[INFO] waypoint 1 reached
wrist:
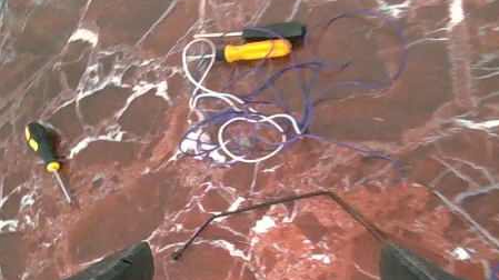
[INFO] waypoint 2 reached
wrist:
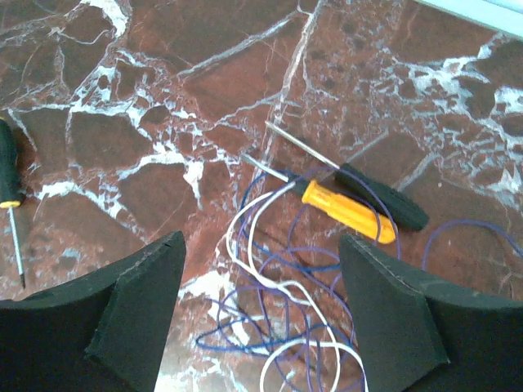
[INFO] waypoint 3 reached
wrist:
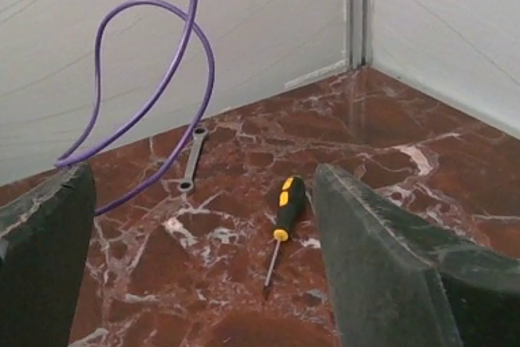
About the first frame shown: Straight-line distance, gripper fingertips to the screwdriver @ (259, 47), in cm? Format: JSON {"estimate_cm": 36.1}
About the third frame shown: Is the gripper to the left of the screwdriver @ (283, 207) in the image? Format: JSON {"estimate": true}
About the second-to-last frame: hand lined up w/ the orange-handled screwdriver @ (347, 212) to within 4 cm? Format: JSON {"estimate": false}
